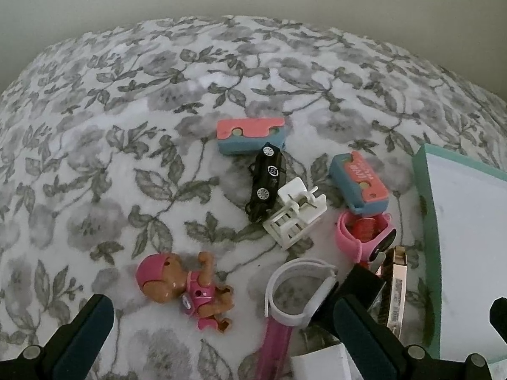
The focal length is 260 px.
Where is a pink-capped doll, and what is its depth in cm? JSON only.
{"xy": [163, 280], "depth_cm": 18.1}
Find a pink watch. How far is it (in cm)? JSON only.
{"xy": [361, 251], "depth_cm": 16.9}
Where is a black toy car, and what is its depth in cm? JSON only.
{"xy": [269, 169], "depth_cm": 21.3}
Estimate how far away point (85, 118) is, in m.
0.315
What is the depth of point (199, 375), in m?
0.181
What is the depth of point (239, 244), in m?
0.221
